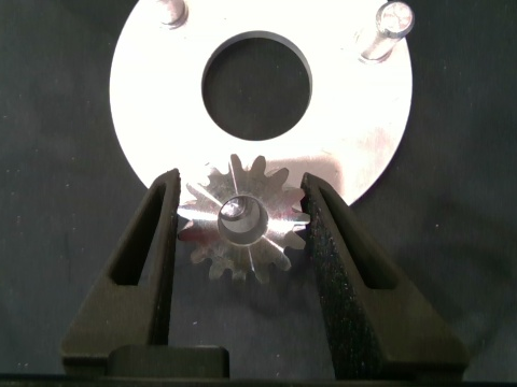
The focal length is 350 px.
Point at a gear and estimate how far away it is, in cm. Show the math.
Location: (240, 214)
Endpoints: (241, 279), (245, 170)
Apparent size = √((245 − 241)² + (279 − 170)²) = 109 px
Actual size ≈ 3.5 cm
Distance = focal length × actual size ÷ apparent size = 350 × 3.5 ÷ 109 = 11.2 cm
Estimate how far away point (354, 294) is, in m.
0.08
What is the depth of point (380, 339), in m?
0.07
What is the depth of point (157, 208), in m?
0.10
